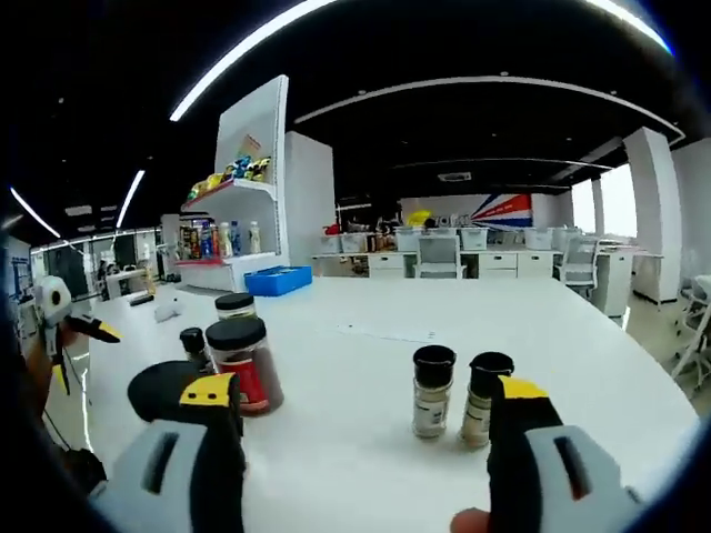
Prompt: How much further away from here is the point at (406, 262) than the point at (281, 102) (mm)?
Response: 1358 mm

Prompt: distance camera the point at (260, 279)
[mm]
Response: 918 mm

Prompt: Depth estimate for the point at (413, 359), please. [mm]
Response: 205 mm

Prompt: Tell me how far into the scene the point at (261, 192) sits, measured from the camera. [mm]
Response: 1122 mm

